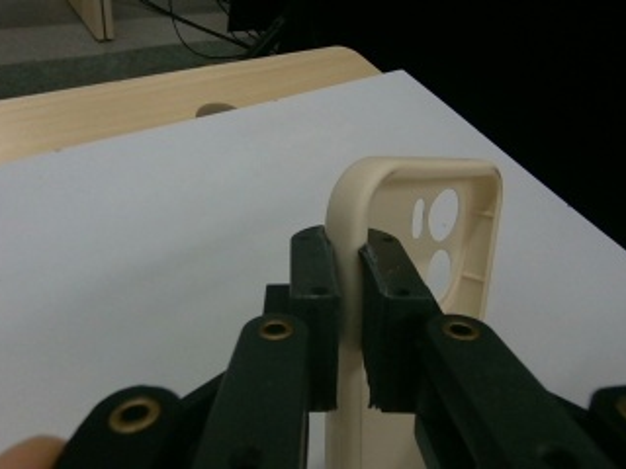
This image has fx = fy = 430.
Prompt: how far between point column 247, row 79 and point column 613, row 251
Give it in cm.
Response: About 41cm, straight-line.

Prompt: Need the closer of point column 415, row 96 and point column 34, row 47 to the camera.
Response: Going with point column 415, row 96.

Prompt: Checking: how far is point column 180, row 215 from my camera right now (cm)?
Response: Approximately 30cm.

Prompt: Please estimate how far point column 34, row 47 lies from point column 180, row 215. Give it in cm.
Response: Best guess: 153cm.

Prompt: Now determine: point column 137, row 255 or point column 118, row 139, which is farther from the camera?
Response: Point column 118, row 139 sits farther back.

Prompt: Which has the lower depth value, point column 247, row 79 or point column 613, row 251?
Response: Closer: point column 613, row 251

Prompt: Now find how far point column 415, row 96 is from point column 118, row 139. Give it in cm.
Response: Straight line: 33cm.

